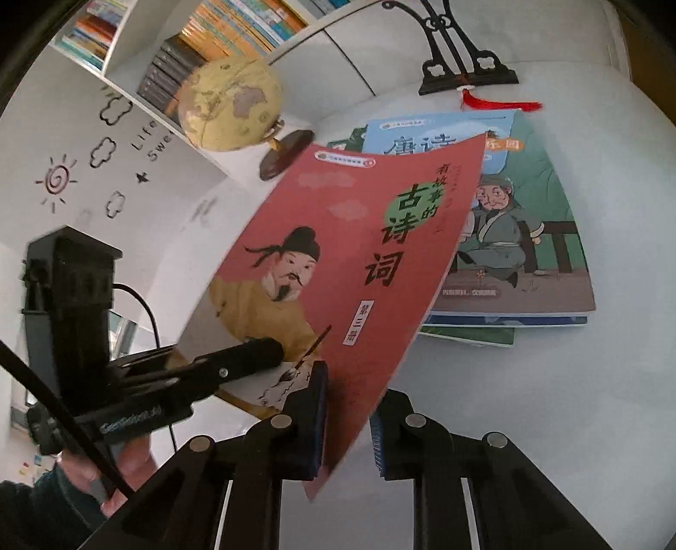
Work out how far the white table at pixel 555,405 is from the yellow globe at pixel 231,110. A rough figure will do. Don't use digits.
Four hundred eighty-three millimetres
is the white table at pixel 555,405 closer than 230 millimetres to the camera
Yes
Estimate how far the spot at pixel 498,276 lies from the spot at pixel 167,149 in the physical scene. A rough figure will do. Don't use digits.
Two thousand ninety-seven millimetres
For the spot at pixel 135,210 and the yellow globe at pixel 231,110, whose distance to the camera is larger?
The spot at pixel 135,210
Order the spot at pixel 286,144 and the spot at pixel 514,381 by distance to the camera: which is closest?
The spot at pixel 514,381
Please compute the straight-line distance between the spot at pixel 286,144 and the spot at pixel 514,381. A rough figure will do. Don't use digits.
Five hundred eighteen millimetres
the depth at the spot at pixel 190,115? A rough figure will do. Don't use digits.
Three hundred twenty-two millimetres
Please determine how far apart the spot at pixel 135,210 and the spot at pixel 371,273 are. A rough figure will do. Don't use digits.
One thousand eight hundred twenty-five millimetres
